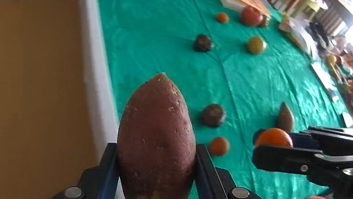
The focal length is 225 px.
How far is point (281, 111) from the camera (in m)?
0.434
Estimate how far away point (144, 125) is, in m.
0.101
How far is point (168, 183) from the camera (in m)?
0.094
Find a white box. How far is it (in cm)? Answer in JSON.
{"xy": [94, 55], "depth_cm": 25.3}
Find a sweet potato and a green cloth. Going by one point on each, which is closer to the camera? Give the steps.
Sweet potato: pixel (157, 160), depth ≈ 9.5 cm
Green cloth: pixel (158, 33), depth ≈ 46.8 cm
Depths: 9.5 < 46.8
Closer: sweet potato
